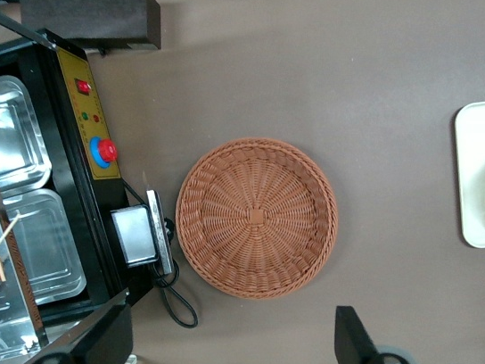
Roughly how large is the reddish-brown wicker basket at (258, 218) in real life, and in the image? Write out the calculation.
Actual size ≈ 28.8 cm
Edges: (176, 218), (337, 218)
Apparent size = 337 - 176 = 161 px
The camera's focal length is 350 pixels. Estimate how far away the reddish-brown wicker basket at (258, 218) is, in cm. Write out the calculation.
Distance = focal length · actual size / apparent size = 350 · 28.8 / 161 = 62.6 cm
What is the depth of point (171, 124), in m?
0.669
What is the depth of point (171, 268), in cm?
61.5
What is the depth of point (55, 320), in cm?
59.6
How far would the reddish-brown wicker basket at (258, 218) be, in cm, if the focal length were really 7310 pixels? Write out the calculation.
Distance = focal length · actual size / apparent size = 7310 · 28.8 / 161 = 1307.6 cm
